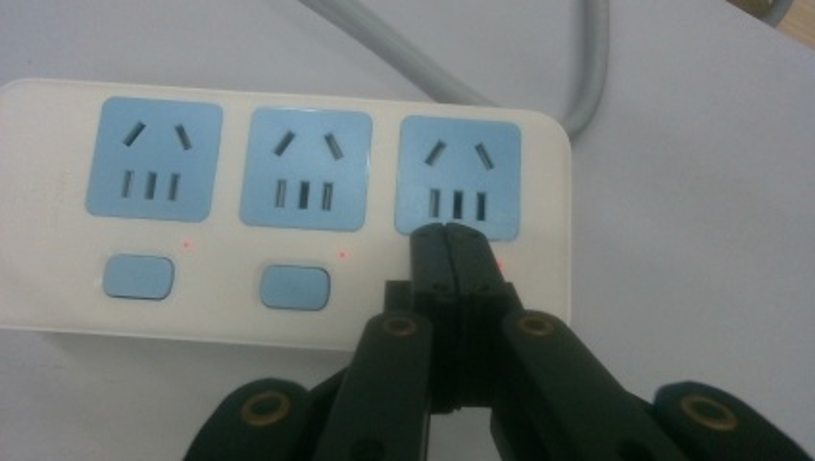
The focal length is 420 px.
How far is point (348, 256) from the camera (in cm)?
11.4
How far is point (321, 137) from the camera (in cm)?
11.8
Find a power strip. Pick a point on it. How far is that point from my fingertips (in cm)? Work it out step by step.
Where the fingertips would meet: pixel (439, 254), depth ≈ 11.2 cm
Power strip: pixel (214, 210), depth ≈ 11.4 cm
Forward = object depth − fingertip depth = 11.4 − 11.2 = 0.2 cm
Right of the fingertips ≈ -6.2 cm
Down from the fingertips ≈ -1.2 cm
Straight-line distance = √(forward² + right² + down²) = √(0.2² + (-6.2)² + (-1.2)²) = 6.3 cm
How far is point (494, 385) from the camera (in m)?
0.077
